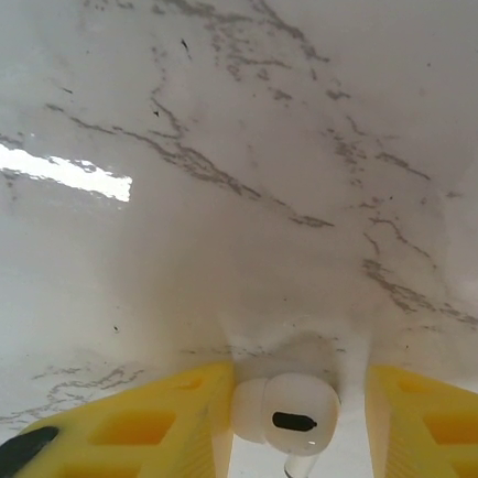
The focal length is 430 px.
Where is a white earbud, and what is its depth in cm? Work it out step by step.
Location: (289, 411)
Edge pixels: (247, 381), (327, 445)
Apparent size = √((327 − 247)² + (445 − 381)²) = 102 px
Actual size ≈ 2.1 cm
Depth = focal length × actual size / apparent size = 430 × 2.1 / 102 = 8.9 cm
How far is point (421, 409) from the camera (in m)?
0.069
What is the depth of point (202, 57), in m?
0.060
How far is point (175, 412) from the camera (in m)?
0.069
